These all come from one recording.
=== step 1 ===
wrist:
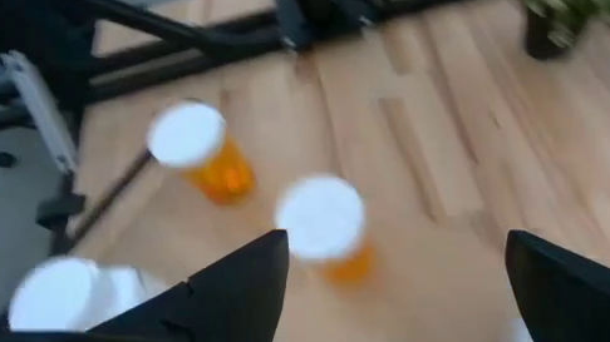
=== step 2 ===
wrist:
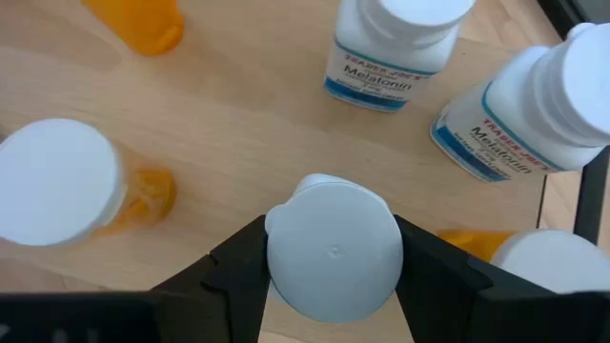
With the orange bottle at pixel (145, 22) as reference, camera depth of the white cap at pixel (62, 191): closer.
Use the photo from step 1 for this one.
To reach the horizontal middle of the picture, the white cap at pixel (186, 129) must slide right.
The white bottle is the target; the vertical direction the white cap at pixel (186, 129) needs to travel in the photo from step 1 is down.
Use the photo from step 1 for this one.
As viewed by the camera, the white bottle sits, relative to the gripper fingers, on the left.
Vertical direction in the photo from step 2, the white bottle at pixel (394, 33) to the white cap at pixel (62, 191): down.
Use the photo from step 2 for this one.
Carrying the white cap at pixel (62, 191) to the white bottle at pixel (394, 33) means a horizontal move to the right in the frame.
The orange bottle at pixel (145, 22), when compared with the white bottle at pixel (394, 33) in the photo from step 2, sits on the left.
